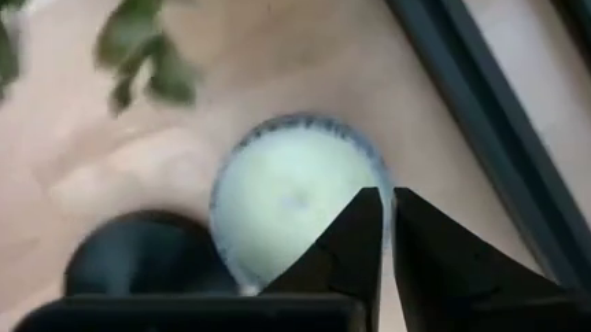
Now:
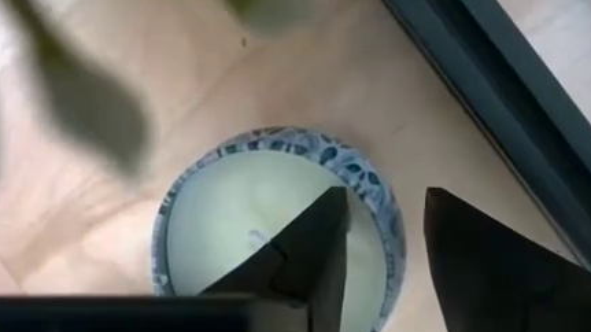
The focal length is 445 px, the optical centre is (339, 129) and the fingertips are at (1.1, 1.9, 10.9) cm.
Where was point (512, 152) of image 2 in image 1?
[468, 121]
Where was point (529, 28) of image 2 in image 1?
[486, 22]
